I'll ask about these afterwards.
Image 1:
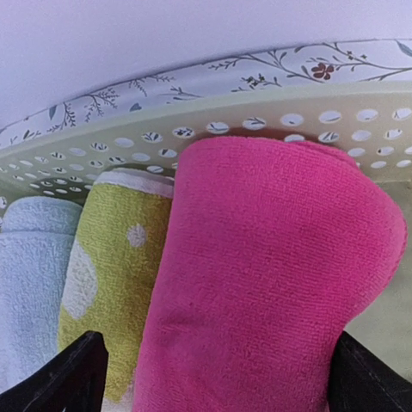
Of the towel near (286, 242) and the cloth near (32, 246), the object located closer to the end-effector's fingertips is the towel.
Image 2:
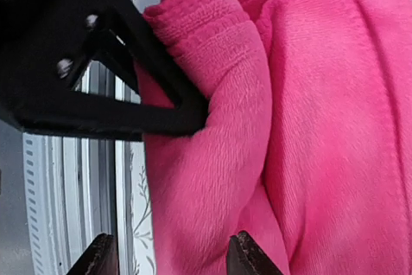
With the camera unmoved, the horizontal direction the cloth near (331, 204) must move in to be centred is left.
